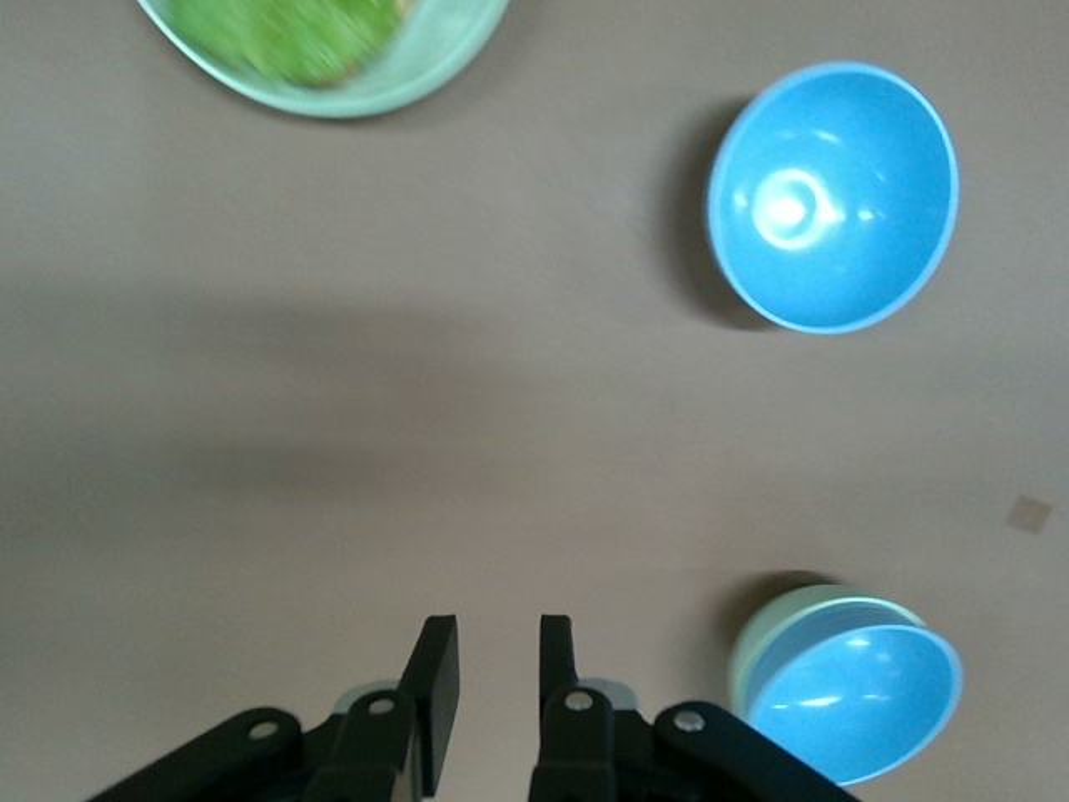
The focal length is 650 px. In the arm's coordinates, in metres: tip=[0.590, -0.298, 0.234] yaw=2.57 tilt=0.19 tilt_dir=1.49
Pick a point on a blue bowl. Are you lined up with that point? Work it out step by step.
Blue bowl: pixel (832, 184)
Where the gripper would land: (486, 410)
Offset right in the image ≈ 0.204 m
Offset up in the image ≈ 0.130 m
Image right, in the arm's axes = (cos(yaw), sin(yaw)) = (cos(2.57), sin(2.57)) = (-0.841, 0.541)
Image up, in the arm's axes = (-sin(yaw), cos(yaw)) = (-0.541, -0.841)
Move = offset right × image right + offset up × image up = 0.204 × (-0.841, 0.541) + 0.130 × (-0.541, -0.841) = (-0.242, 0.001) m
Goal = tip + move = (0.590, -0.298) + (-0.242, 0.001) = (0.348, -0.297) m
Distance to move = √((-0.242)² + 0.001²) = 0.242 m
Lined up (within 0.02 m)? 0.242 ≥ 0.02, so no
